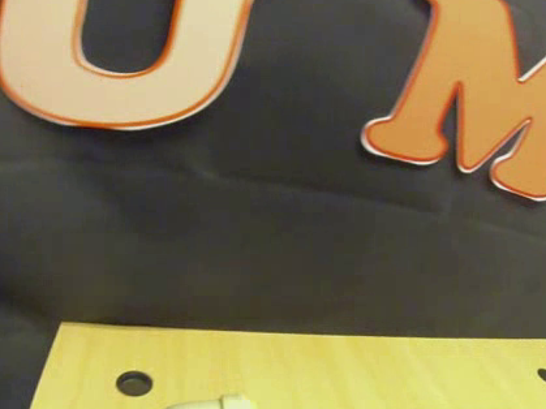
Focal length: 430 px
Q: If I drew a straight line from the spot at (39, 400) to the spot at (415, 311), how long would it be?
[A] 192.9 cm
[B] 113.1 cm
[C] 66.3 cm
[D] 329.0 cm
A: C
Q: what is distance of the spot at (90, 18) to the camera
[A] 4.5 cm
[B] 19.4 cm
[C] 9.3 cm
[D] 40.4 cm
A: D
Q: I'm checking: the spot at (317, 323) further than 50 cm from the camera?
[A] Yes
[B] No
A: A
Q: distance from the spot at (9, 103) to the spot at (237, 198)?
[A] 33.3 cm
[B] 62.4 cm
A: A
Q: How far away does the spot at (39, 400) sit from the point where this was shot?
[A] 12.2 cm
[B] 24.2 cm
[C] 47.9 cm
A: C
